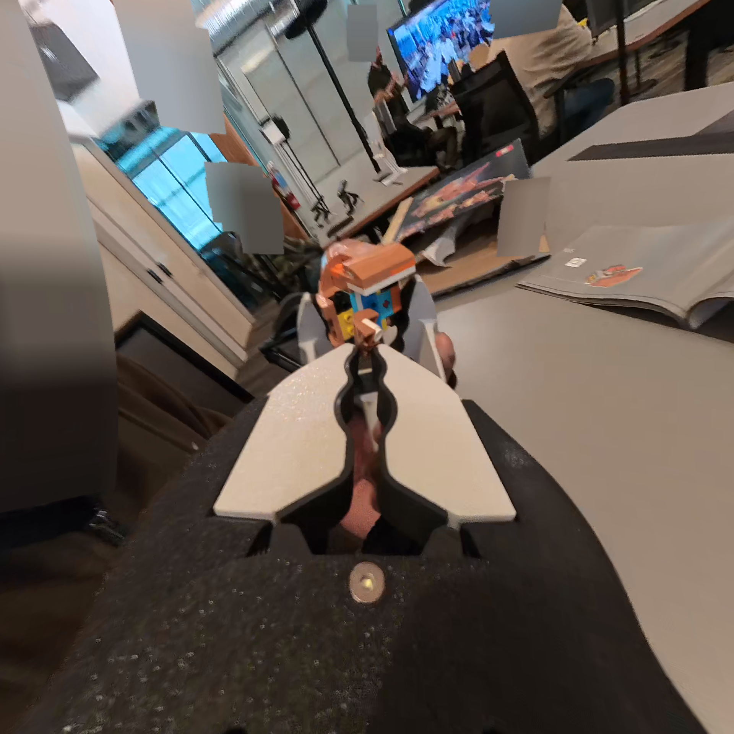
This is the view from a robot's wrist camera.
* **closer one (pixel [631, 231], pixel [60, 651]):** Pixel [60, 651]
* **more distant of pixel [259, 508] / pixel [249, 297]:** Pixel [249, 297]
* **pixel [424, 84]/pixel [530, 390] closer to camera:** Pixel [530, 390]
* **pixel [544, 439] observed depth:** 9.7 in
* **est. distance pixel [631, 231] to pixel [249, 297]:** 197.4 in
